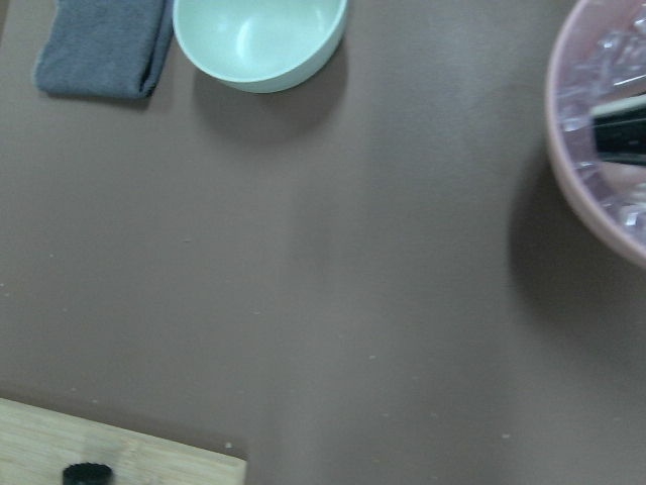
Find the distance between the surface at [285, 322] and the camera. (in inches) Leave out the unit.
13.8
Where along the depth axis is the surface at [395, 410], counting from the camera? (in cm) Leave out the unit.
32.1
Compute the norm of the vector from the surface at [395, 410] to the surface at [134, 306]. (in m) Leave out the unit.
0.221
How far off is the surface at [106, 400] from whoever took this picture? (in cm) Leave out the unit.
37.0
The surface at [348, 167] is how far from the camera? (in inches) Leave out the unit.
14.2
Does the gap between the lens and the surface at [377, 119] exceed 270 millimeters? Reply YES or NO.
YES
